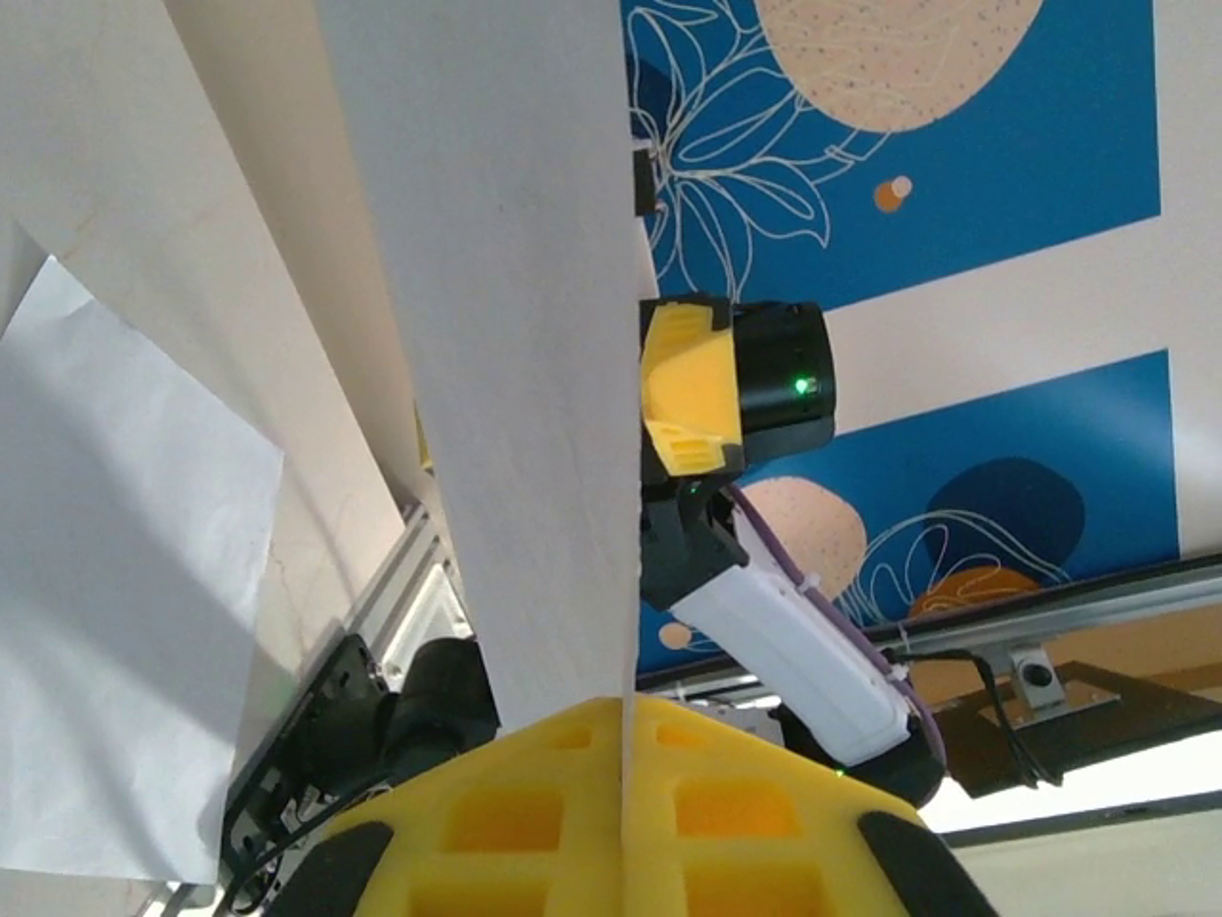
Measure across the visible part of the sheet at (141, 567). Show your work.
Physical size ≈ 31.0 cm
Edges: (141, 337), (141, 877)
Size in the image = 877 - 337 = 540 px
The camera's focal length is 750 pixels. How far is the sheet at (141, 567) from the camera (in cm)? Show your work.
Distance = focal length * physical size / size in the image = 750 * 31.0 / 540 = 43.1 cm
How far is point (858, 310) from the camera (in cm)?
70.1
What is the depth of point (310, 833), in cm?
46.9
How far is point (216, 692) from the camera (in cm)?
45.9
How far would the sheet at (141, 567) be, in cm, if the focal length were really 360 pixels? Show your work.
Distance = focal length * physical size / size in the image = 360 * 31.0 / 540 = 20.7 cm
